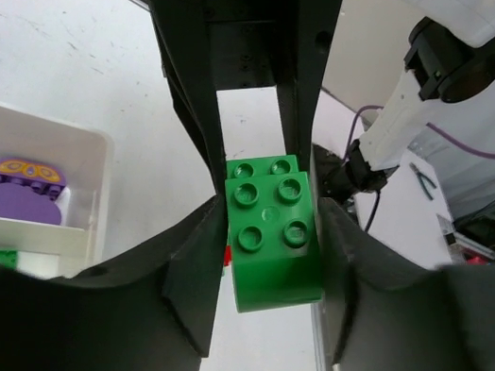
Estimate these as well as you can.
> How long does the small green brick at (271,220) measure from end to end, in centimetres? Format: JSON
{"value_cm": 4.9}
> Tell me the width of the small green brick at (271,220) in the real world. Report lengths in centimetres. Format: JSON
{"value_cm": 3.0}
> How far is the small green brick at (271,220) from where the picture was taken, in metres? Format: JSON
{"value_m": 0.136}
